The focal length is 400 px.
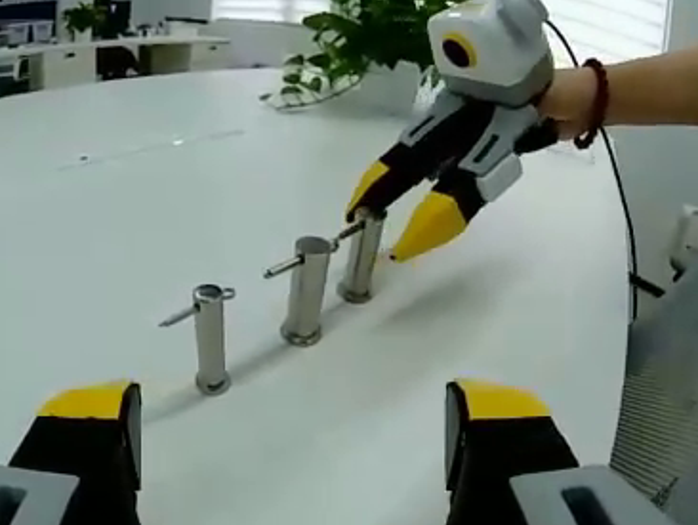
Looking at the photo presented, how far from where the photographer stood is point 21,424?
0.458ft

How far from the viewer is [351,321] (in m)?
0.27

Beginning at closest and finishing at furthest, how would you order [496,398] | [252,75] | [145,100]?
[496,398], [145,100], [252,75]

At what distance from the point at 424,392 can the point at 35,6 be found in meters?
5.42

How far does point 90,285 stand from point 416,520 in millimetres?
245

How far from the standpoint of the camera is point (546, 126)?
0.24m

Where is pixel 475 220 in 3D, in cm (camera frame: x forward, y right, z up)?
(44.2, 14.5, 4.4)

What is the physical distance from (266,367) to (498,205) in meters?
0.39

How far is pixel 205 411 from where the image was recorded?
0.18 metres

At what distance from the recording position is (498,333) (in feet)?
0.92

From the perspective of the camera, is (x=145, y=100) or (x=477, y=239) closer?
(x=477, y=239)

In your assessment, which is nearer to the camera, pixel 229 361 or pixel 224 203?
pixel 229 361

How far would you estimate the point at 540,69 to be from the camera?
8.54 inches

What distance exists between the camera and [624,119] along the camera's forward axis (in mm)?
242

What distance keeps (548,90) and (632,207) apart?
7.224 ft

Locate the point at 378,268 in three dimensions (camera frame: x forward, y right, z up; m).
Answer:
(0.327, 0.024, -0.005)

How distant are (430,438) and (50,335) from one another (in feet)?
0.74

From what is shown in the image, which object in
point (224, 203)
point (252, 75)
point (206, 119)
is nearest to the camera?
point (224, 203)

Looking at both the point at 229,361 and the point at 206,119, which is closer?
the point at 229,361

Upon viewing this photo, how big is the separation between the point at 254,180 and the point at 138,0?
5.55 meters

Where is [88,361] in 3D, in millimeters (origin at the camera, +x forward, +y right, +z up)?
(187, -141, -61)

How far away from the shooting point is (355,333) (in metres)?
0.26

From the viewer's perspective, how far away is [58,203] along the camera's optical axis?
313 mm
